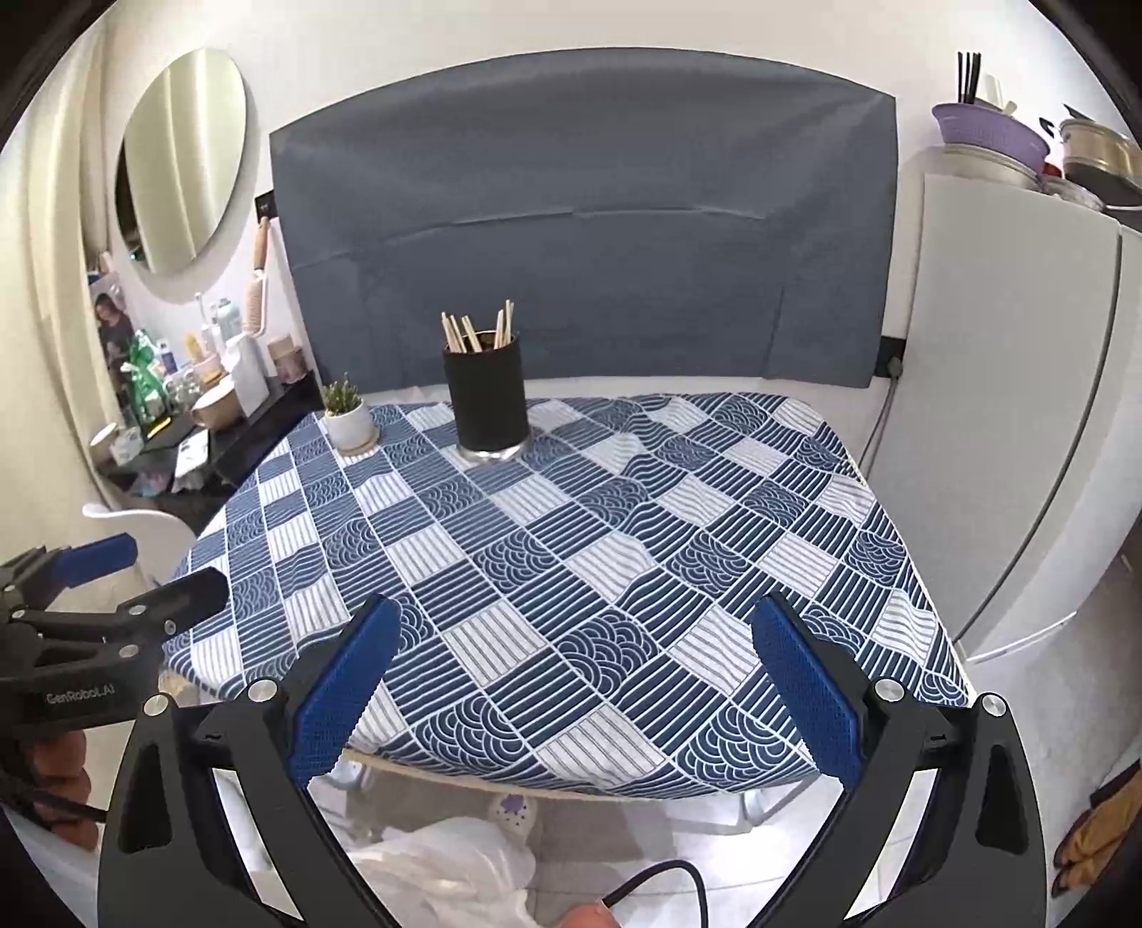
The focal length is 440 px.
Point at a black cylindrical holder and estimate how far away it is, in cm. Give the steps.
Pixel: (485, 381)
Edges: (450, 396), (523, 388)
Apparent size = √((523 - 450)² + (396 - 388)²) = 73 px
True size ≈ 10.0 cm
Distance = focal length · true size / apparent size = 440 · 10.0 / 73 = 60.3 cm
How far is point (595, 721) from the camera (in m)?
0.31
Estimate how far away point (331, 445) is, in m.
0.69
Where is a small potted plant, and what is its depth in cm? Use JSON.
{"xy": [350, 430], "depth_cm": 63.7}
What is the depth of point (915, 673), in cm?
29.1
